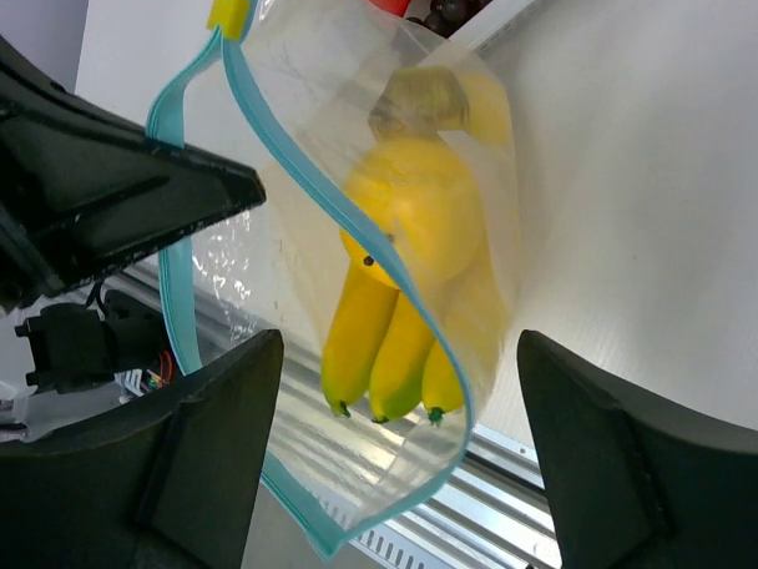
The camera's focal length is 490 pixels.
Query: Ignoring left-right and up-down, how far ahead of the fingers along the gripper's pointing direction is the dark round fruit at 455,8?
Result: 30.0 centimetres.
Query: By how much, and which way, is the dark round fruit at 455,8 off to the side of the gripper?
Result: Right by 4.1 centimetres.
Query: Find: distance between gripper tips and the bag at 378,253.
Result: 3.9 centimetres.
